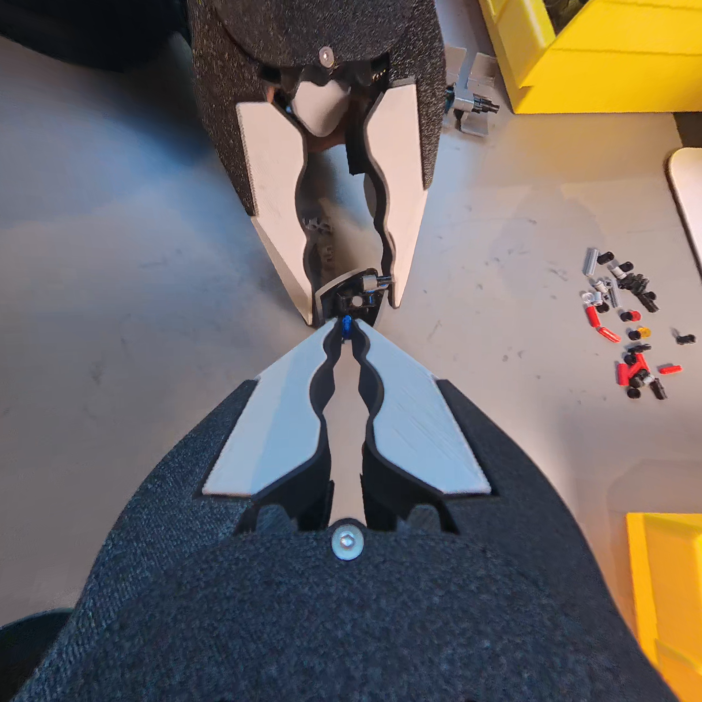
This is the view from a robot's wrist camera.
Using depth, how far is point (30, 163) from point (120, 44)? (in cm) 10.0 cm
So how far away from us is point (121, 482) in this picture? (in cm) 15.8 cm
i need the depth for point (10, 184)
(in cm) 17.7 cm
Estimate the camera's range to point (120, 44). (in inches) 7.7 in
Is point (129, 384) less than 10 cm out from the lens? nope
